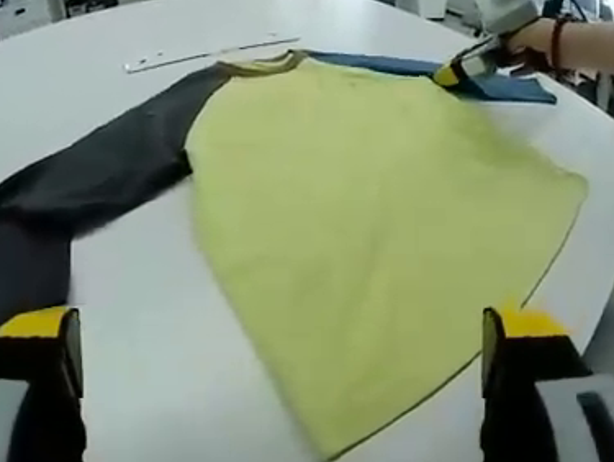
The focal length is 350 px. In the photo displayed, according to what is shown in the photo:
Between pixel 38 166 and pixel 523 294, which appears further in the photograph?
pixel 38 166

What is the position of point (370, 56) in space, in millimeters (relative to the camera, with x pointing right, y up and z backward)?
(102, 260, -472)

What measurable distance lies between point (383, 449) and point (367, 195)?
0.590 ft

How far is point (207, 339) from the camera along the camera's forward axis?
178 millimetres

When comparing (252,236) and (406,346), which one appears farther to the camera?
(252,236)

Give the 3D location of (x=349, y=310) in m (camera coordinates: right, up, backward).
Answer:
(0.025, -0.046, -0.196)

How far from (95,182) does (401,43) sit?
1.832ft

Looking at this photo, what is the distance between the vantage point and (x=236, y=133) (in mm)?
297

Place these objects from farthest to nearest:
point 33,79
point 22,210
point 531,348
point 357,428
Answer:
point 33,79 > point 22,210 > point 357,428 > point 531,348

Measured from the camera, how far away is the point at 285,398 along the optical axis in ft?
0.525

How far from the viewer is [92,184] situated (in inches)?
9.23

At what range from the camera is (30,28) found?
4.111 ft

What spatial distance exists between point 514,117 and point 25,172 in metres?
0.572

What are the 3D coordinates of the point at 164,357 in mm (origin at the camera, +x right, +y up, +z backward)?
(-74, -71, -167)

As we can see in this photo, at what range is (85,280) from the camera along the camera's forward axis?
189 millimetres

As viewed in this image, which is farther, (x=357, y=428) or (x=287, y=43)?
(x=287, y=43)

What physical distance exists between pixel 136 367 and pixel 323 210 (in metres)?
0.161

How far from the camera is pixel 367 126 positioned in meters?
0.326

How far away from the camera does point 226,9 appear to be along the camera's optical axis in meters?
0.664

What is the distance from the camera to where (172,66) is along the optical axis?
1.366 feet

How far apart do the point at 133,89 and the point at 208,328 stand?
0.331 metres

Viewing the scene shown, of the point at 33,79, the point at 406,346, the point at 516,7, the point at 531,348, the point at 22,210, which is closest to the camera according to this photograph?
the point at 531,348

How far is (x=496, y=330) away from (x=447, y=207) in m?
0.181
